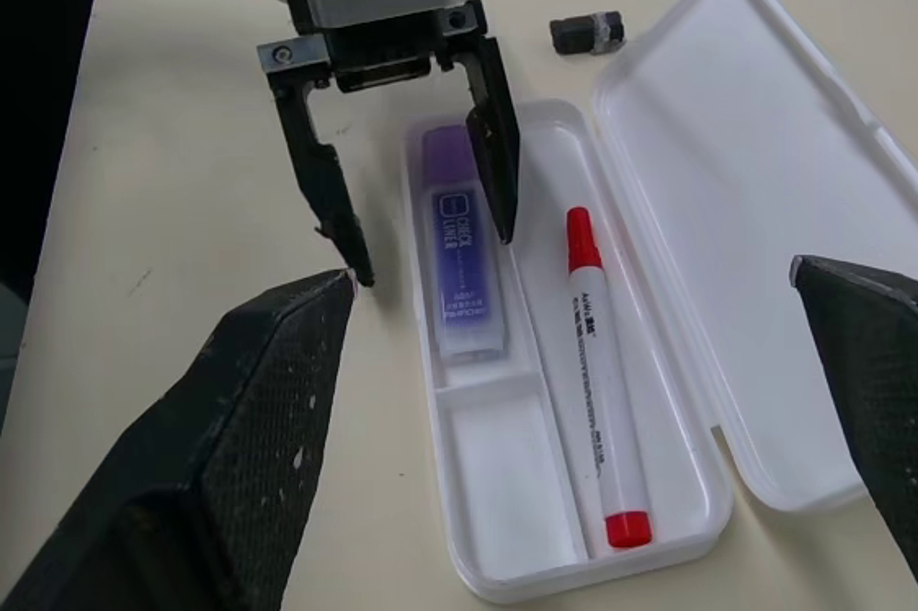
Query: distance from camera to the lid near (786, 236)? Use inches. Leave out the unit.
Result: 8.6
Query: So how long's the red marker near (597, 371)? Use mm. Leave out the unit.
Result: 135
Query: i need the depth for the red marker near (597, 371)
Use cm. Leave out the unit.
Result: 24.5
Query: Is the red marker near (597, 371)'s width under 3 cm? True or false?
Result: true
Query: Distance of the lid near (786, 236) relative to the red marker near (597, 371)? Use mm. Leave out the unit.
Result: 85
